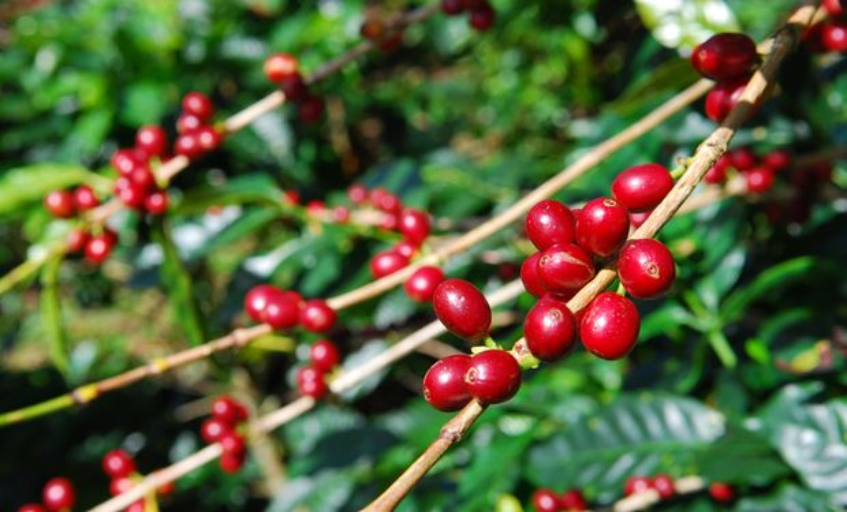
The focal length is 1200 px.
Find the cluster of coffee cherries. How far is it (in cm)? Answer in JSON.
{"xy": [581, 260], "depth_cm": 26.4}
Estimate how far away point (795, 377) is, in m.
0.443
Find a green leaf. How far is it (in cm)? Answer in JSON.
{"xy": [626, 444], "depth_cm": 44.9}
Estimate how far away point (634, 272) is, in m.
0.258
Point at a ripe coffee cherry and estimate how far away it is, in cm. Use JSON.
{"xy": [609, 326], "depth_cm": 25.5}
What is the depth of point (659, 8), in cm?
41.5
